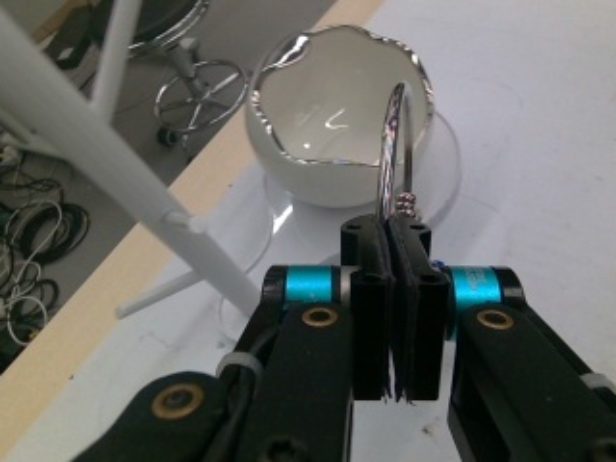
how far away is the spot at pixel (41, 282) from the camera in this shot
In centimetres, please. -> 133.6 centimetres
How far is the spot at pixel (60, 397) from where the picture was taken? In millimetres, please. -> 329 millimetres
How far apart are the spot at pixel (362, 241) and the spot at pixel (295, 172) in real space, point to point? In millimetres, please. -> 176 millimetres
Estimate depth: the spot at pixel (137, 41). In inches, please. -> 39.5 inches
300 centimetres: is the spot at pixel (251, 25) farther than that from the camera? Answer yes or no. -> no
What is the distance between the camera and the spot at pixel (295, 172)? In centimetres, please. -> 27.0 centimetres
